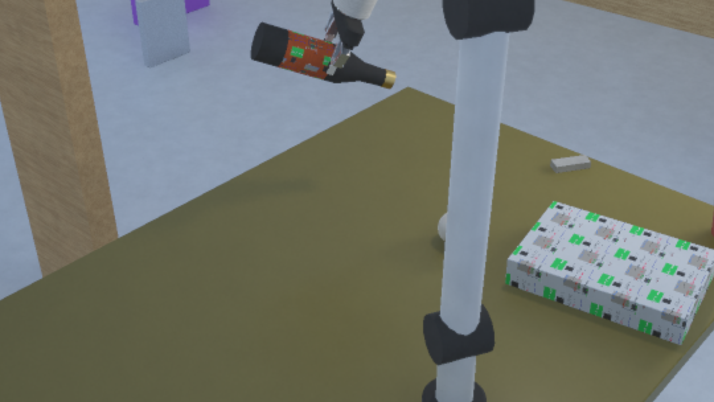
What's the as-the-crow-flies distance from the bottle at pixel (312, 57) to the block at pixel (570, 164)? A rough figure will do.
0.5 m

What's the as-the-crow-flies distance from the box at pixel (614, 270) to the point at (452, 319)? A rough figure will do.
0.4 m

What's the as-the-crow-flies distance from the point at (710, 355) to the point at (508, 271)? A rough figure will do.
1.3 m

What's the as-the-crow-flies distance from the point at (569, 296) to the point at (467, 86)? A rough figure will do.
0.6 m

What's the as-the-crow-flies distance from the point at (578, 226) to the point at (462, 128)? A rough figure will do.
0.6 m

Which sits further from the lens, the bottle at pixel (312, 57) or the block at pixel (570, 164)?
the block

